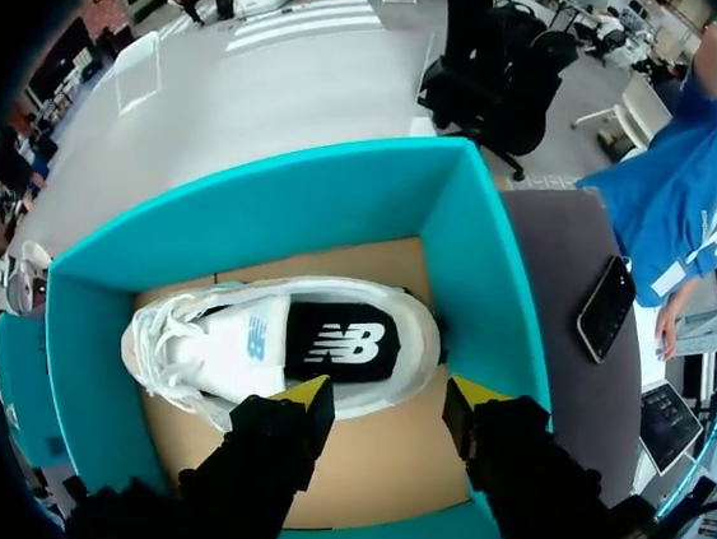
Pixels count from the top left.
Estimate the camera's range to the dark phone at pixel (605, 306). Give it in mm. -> 225
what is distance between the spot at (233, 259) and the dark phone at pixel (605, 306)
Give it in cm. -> 42.2
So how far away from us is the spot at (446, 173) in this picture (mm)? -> 156
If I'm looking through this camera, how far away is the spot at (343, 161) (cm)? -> 13.4
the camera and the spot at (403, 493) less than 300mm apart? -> yep
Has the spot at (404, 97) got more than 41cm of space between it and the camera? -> yep
